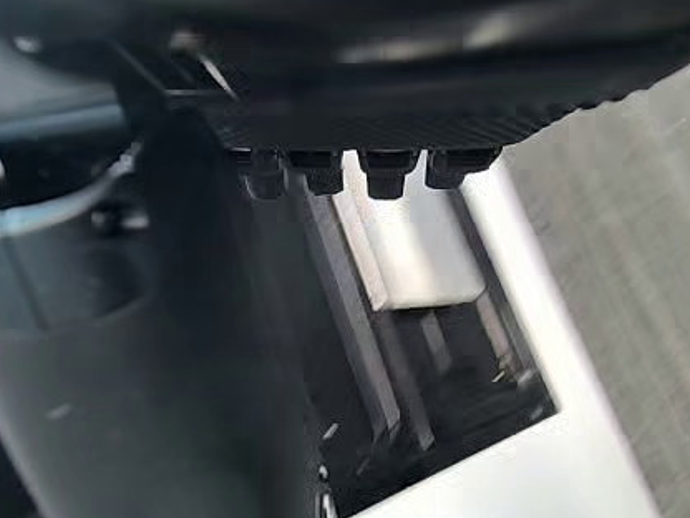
i need the depth for the spot at pixel [498, 390]
Use centimetres. Digits only. 46.4
Estimate the distance from the camera to the spot at pixel [281, 507]. Use centimetres. Digits only. 5.8
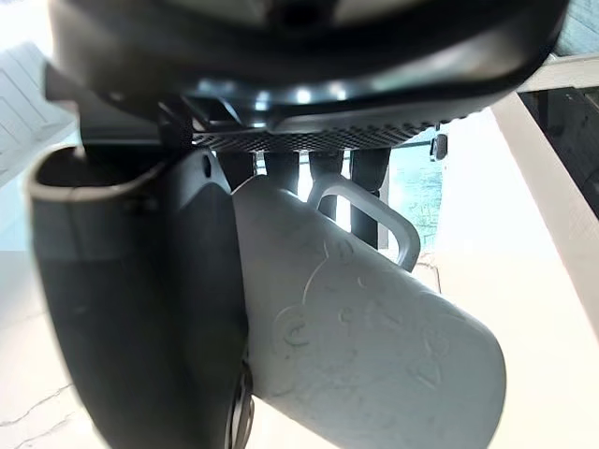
i need the depth for the spot at pixel [337, 427]
Use centimetres. Digits only. 7.1
Estimate the distance from the camera to the spot at pixel [241, 207]. Use centimetres. Digits only. 8.6
